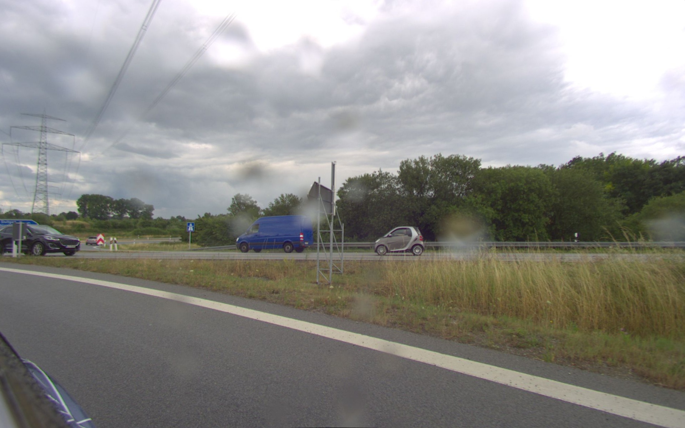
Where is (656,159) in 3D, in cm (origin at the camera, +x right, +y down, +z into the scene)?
(6488, -1044, 7224)

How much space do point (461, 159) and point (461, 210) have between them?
6535 millimetres

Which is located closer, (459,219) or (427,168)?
(459,219)

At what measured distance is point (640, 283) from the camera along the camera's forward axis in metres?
6.63

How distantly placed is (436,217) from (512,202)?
25.2ft

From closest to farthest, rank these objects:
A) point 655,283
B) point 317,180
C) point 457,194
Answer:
point 655,283 → point 317,180 → point 457,194

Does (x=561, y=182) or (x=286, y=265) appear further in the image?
(x=561, y=182)

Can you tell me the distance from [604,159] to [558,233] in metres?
48.5

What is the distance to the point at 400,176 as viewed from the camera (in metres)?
39.8

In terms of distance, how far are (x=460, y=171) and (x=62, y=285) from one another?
34843 mm

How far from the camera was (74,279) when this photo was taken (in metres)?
8.66

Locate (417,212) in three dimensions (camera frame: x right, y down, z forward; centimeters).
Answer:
(814, -1, 3599)

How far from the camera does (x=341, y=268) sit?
11.8 metres

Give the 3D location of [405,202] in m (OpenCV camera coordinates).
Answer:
(6.77, -0.97, 35.21)

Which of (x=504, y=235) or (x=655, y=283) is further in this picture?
(x=504, y=235)

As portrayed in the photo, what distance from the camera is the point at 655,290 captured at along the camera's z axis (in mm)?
6399

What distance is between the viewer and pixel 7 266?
38.0 feet

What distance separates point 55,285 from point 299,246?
17.2 m

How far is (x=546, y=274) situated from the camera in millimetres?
7991

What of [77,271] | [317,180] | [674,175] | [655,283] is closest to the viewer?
[655,283]

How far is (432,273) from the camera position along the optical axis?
33.2 feet

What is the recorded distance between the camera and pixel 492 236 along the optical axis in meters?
33.8

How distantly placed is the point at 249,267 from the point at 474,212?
27.0m
